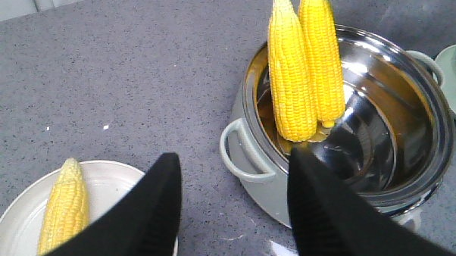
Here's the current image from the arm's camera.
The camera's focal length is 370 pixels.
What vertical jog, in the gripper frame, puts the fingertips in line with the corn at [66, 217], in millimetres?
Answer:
Down: 194 mm
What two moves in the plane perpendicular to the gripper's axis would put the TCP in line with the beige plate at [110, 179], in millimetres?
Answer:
Left: 146 mm, down: 201 mm
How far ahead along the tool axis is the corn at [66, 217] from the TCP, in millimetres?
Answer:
208 mm
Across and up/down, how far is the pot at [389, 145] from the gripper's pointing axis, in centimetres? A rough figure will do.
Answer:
Right: 19 cm, down: 17 cm
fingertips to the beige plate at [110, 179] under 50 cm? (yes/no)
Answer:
Yes
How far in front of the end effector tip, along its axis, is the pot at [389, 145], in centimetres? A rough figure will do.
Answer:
29 cm
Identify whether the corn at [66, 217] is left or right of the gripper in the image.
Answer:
Left
